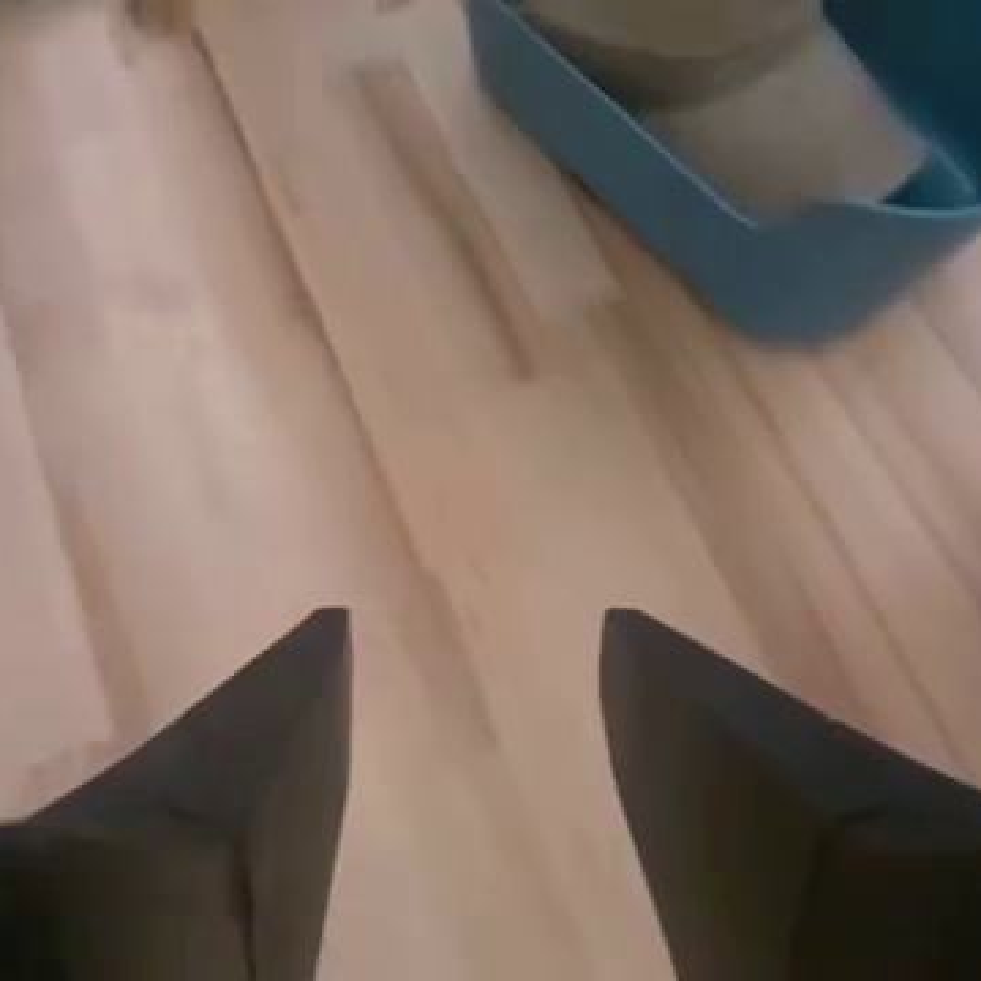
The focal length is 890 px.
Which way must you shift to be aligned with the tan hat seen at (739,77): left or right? Right, I think.
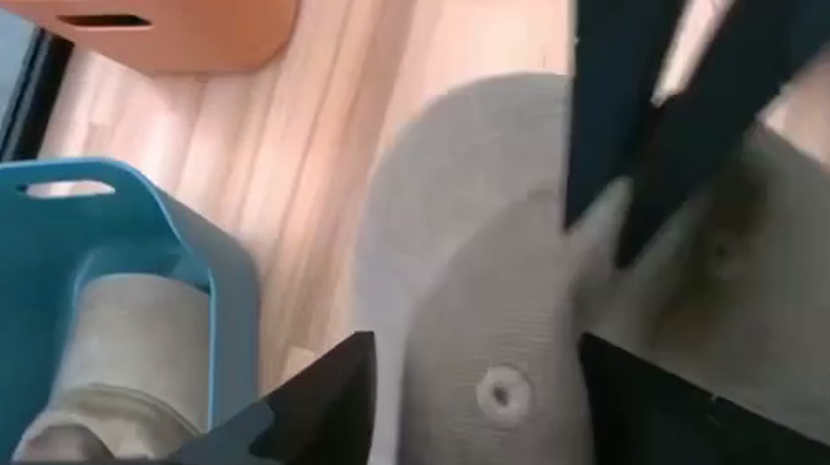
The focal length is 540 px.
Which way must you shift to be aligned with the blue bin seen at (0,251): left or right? Left, I think.
